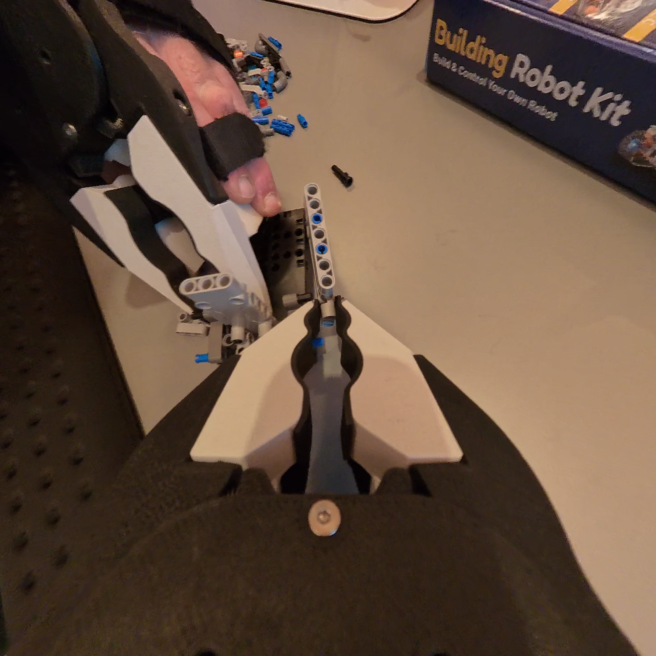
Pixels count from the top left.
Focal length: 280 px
Is the spot at pixel column 293, row 163 further back in the scene than the spot at pixel column 1, row 47? yes
How far from the camera would you say the spot at pixel column 312, row 457 is? Somewhere near 6.3 inches.
Compute the depth difference, the spot at pixel column 77, row 389 minus the spot at pixel column 19, row 16. 3.4 inches.
please estimate depth for the spot at pixel column 76, row 402 Roughly 7.2 inches.
How far is it from the spot at pixel column 129, row 412 over to the spot at pixel column 1, row 47? That's roughly 7.3 inches.
please estimate depth for the spot at pixel column 129, row 412 I'd say 7.4 inches.
